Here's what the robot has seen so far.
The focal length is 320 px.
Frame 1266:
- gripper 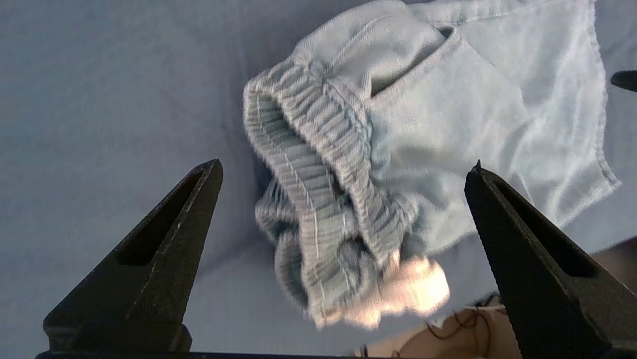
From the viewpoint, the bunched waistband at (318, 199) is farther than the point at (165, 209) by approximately 11 cm.
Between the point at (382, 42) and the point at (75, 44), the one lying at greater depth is the point at (382, 42).
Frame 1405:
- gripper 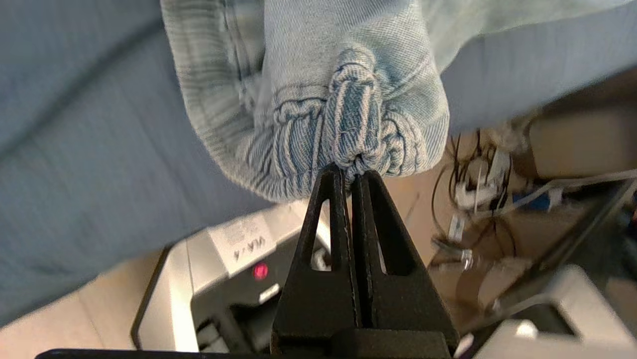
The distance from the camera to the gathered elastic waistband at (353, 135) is 13 cm.
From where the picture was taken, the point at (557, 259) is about 32 cm away.
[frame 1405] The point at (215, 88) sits 20 cm from the camera.
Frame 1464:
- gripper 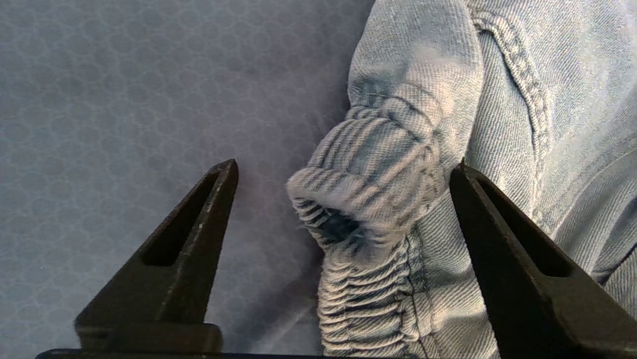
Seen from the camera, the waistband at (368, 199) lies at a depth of 9 cm.
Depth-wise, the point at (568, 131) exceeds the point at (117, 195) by 4 cm.
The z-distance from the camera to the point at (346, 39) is 14 cm.
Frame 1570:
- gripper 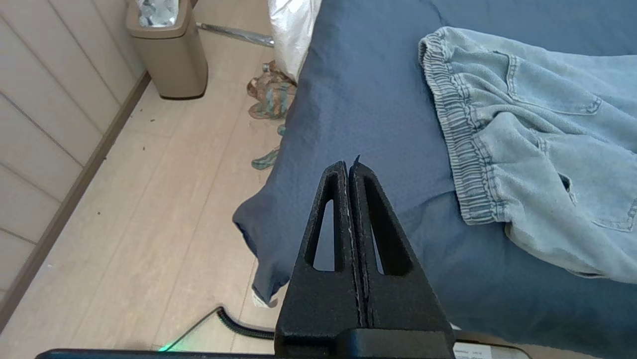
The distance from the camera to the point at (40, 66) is 81 cm.
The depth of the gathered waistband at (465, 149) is 41 cm.
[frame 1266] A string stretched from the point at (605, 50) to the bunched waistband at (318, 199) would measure 57 cm.
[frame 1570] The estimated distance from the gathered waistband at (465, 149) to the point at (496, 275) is 16 cm.
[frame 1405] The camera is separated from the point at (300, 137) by 14 cm.
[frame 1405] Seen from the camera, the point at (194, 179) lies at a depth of 23 cm.
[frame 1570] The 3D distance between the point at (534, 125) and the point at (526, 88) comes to 7 cm.
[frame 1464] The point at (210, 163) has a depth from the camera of 12 cm.
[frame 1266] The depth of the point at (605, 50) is 49 cm.
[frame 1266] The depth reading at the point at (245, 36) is 23 cm.
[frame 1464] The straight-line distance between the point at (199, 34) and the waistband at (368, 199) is 9 cm.
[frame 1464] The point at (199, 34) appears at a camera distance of 12 cm.
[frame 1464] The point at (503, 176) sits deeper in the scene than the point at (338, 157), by 2 cm.
